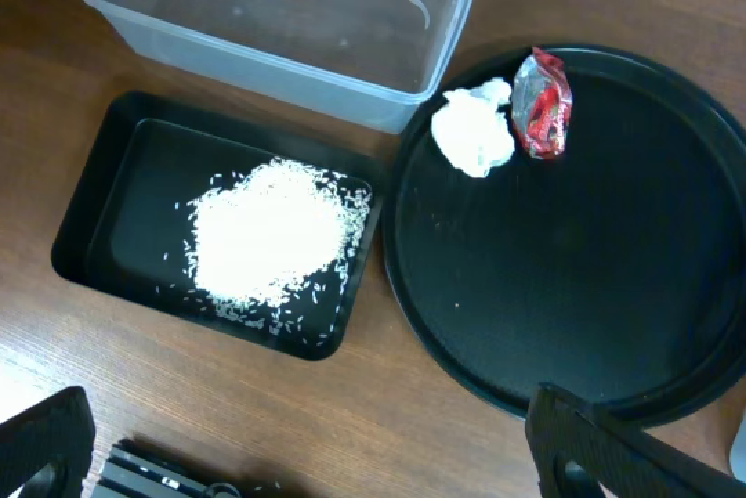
> Which way should a virtual pan shift the view, right or left, so that the red wrapper drifts toward the edge?
left
> If the frame stays fixed, which way must the picture move to put the red wrapper in the centre, right or left?
left
